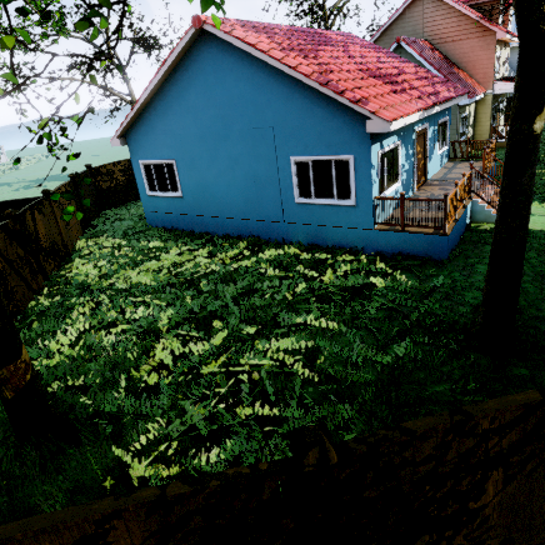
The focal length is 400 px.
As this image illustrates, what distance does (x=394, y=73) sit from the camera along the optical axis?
552 inches

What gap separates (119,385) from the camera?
7.38 meters

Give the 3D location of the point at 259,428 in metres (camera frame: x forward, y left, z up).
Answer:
(6.59, 0.21, -2.50)

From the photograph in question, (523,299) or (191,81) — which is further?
(191,81)

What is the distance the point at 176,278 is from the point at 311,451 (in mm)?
10065

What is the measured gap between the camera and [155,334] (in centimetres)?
893

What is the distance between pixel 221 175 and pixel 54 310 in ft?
21.6

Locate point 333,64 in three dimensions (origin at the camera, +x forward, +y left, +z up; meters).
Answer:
(11.96, -1.86, 6.41)

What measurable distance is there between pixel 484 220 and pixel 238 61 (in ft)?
30.2

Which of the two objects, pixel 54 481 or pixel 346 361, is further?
pixel 346 361

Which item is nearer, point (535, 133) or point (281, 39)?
point (535, 133)

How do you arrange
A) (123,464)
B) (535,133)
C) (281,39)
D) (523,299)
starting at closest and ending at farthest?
(535,133), (123,464), (523,299), (281,39)

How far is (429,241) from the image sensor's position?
10.6m

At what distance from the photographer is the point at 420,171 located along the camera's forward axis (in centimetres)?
1477

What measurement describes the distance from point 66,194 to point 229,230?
10491 millimetres

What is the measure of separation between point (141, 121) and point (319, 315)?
10585mm

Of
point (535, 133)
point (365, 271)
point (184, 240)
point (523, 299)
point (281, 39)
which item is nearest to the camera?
point (535, 133)

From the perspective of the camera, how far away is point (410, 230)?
1086cm

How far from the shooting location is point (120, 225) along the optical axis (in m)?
18.0

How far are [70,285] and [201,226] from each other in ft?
16.8

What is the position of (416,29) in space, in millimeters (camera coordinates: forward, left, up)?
(23743, -8892, 14988)

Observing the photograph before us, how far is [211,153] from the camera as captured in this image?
13.4m

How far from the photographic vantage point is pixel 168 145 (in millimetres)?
14440
